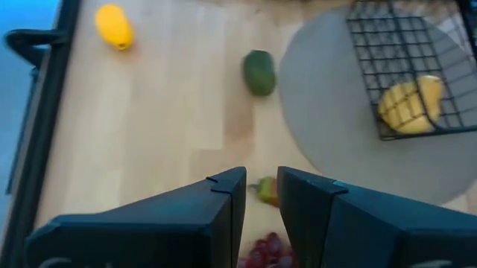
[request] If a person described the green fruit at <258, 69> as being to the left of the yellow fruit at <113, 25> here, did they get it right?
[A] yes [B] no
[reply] B
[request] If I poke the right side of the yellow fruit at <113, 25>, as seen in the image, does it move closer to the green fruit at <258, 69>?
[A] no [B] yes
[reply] A
